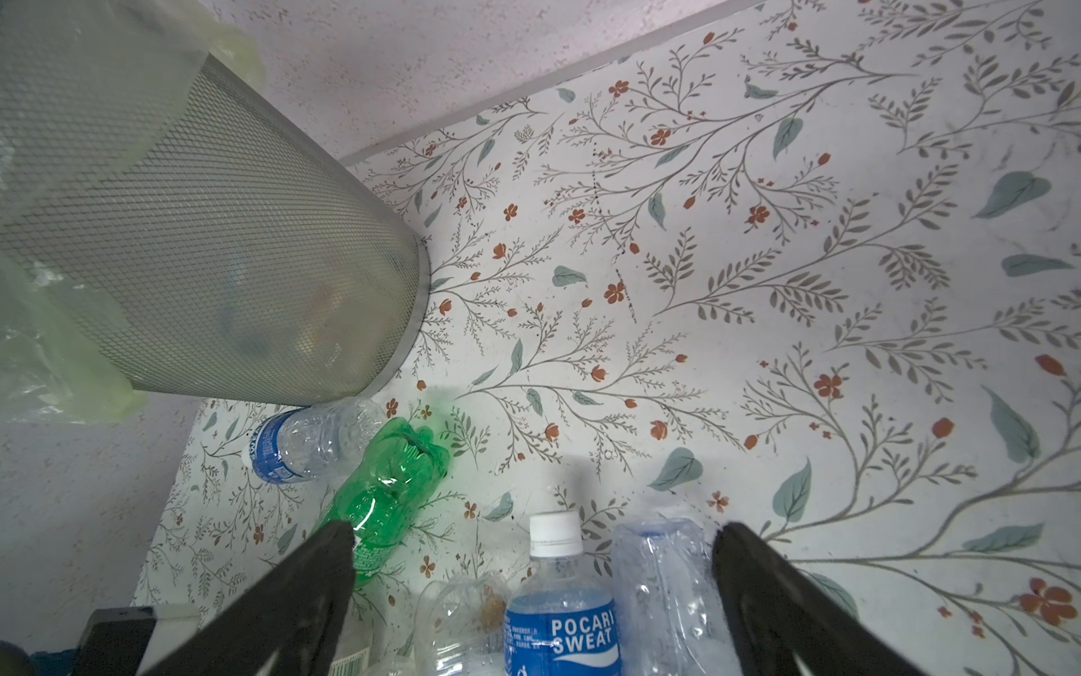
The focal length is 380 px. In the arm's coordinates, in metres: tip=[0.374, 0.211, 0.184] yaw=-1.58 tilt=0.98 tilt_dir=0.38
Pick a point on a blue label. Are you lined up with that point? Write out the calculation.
Blue label: pixel (553, 644)
Going straight down, the gripper lands at: (657, 527)
Offset right in the image ~ -0.052 m
Offset up in the image ~ -0.048 m
Image right, in the arm's axes = (cos(yaw), sin(yaw)) = (cos(-1.58), sin(-1.58)) = (-0.009, -1.000)
Image up, in the arm's axes = (-sin(yaw), cos(yaw)) = (1.000, -0.009)
Move = offset right * image right + offset up * image up = -0.052 * (-0.009, -1.000) + (-0.048) * (1.000, -0.009) = (-0.048, 0.052) m
Target = tip + move = (0.374, 0.211) + (-0.048, 0.052) = (0.326, 0.263) m
Distance to move = sqrt((-0.048)**2 + 0.052**2) = 0.071 m
Lined up (within 0.02 m)? 0.071 >= 0.02, so no
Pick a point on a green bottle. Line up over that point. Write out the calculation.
Green bottle: pixel (384, 491)
Going straight down, the gripper lands at: (657, 527)
Offset right in the image ~ -0.200 m
Offset up in the image ~ 0.018 m
Image right, in the arm's axes = (cos(yaw), sin(yaw)) = (cos(-1.58), sin(-1.58)) = (-0.009, -1.000)
Image up, in the arm's axes = (-sin(yaw), cos(yaw)) = (1.000, -0.009)
Move = offset right * image right + offset up * image up = -0.200 * (-0.009, -1.000) + 0.018 * (1.000, -0.009) = (0.020, 0.200) m
Target = tip + move = (0.374, 0.211) + (0.020, 0.200) = (0.394, 0.411) m
Distance to move = sqrt(0.020**2 + 0.200**2) = 0.201 m
Already lined up (within 0.02 m)? 0.201 >= 0.02, so no
